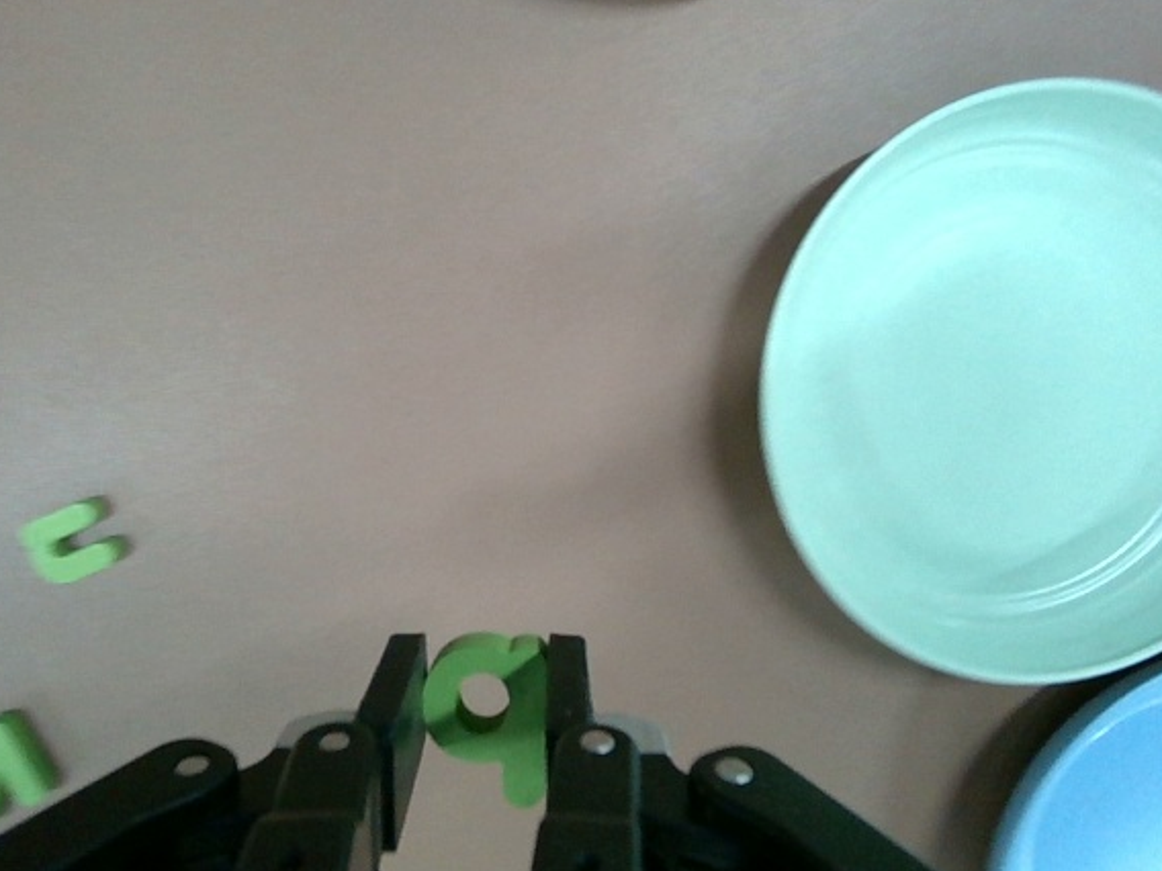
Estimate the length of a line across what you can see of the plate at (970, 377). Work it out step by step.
Physical span: about 18.7 cm
Edges: (971, 99), (971, 675)
Span in pixels = 675 - 99 = 576 px
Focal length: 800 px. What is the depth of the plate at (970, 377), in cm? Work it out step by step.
Distance from the camera = focal length * physical span / span in pixels = 800 * 18.7 / 576 = 26.0 cm
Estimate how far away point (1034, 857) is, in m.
0.284
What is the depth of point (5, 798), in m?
0.264
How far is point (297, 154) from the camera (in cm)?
25.8
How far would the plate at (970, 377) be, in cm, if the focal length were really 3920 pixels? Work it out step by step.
Distance from the camera = focal length * physical span / span in pixels = 3920 * 18.7 / 576 = 127.3 cm
